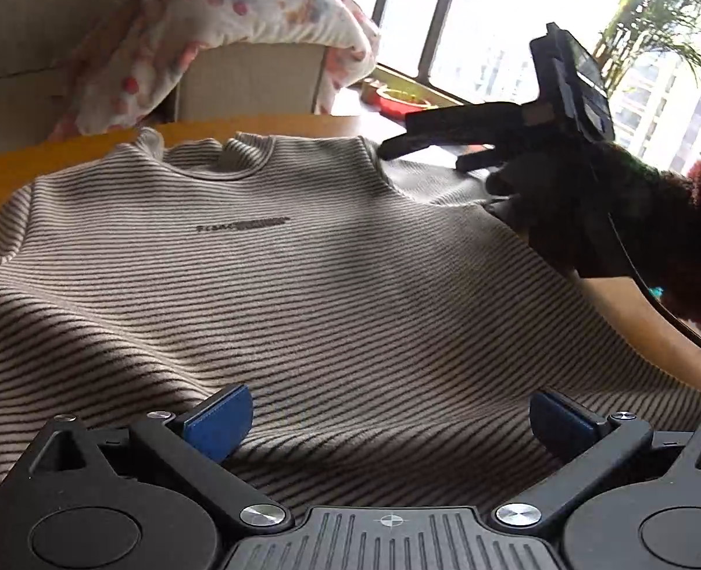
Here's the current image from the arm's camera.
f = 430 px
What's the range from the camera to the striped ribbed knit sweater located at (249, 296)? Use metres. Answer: Around 0.205 m
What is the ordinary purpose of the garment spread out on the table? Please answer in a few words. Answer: Being worn on the upper body
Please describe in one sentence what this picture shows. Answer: A striped top lies spread on a wooden table in front of a gripper, while a dark device is held over its right side near a bright window.
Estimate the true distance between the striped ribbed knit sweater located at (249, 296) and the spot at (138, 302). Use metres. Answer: Around 0.054 m
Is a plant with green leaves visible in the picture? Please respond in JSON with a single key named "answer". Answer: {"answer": "yes"}
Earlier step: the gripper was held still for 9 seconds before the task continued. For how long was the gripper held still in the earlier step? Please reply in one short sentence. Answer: The gripper was held still for 9 seconds.
